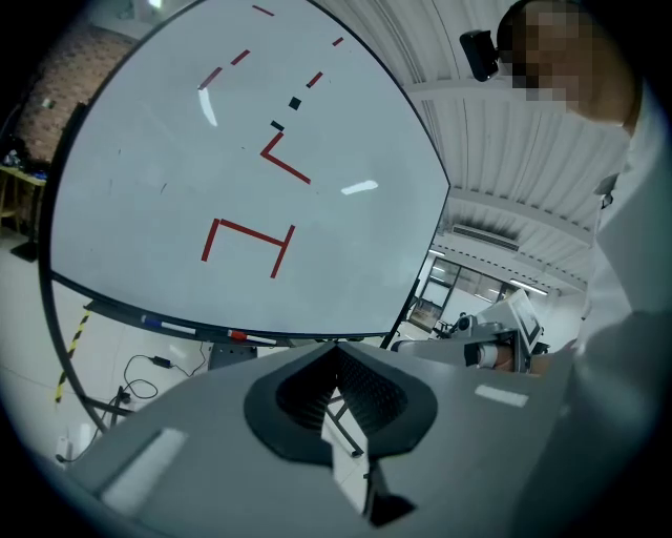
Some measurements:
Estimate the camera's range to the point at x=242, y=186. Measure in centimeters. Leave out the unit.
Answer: 24.4
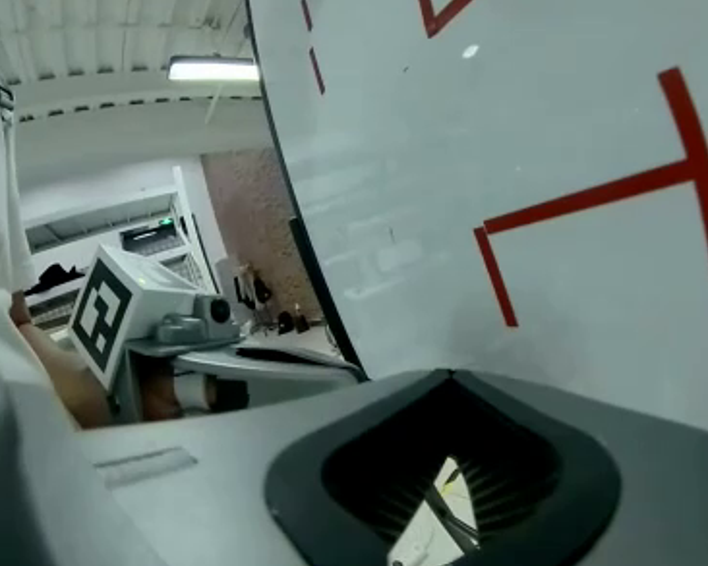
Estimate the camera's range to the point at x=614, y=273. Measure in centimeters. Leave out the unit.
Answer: 11.5
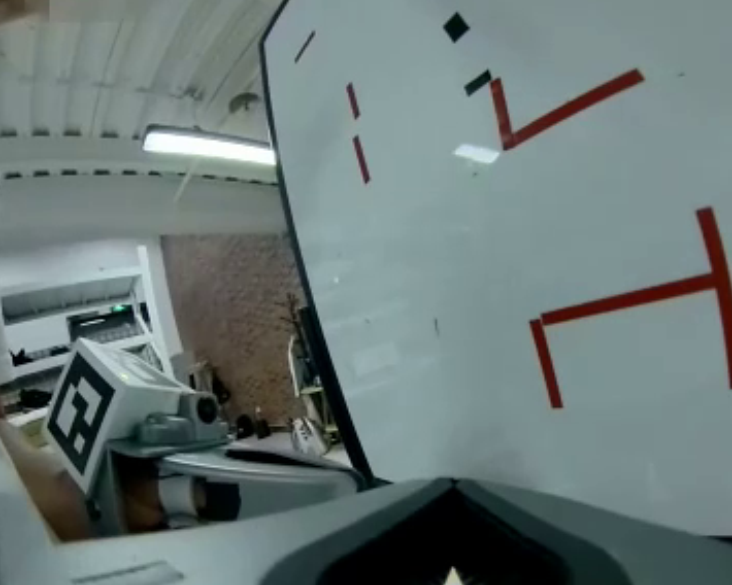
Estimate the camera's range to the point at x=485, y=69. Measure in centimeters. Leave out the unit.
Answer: 22.5
